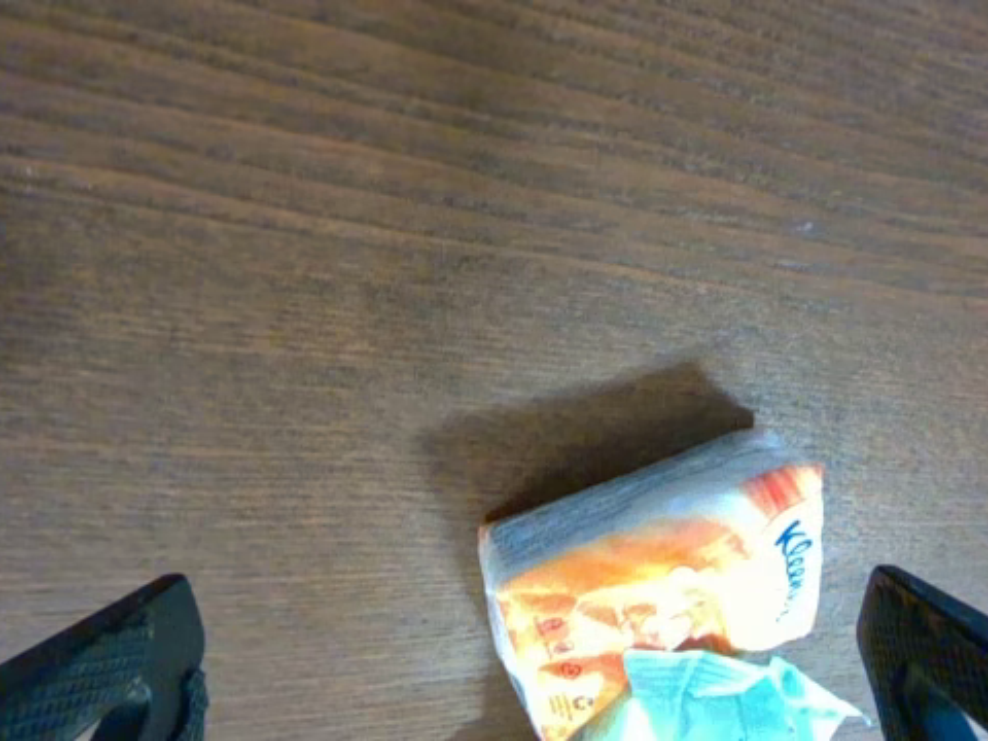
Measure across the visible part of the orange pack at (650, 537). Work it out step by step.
Real span: about 3.9 cm
Edges: (627, 475), (691, 645)
Span in the image = sqrt((691 - 627)^2 + (645 - 475)^2) = 182 px
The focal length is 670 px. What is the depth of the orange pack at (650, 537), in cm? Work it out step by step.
Depth = focal length * real span / span in the image = 670 * 3.9 / 182 = 14.4 cm
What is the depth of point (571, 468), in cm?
15.6
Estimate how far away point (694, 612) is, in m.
0.14
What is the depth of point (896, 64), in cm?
14.5
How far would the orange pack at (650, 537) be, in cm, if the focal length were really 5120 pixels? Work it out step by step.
Depth = focal length * real span / span in the image = 5120 * 3.9 / 182 = 109.7 cm
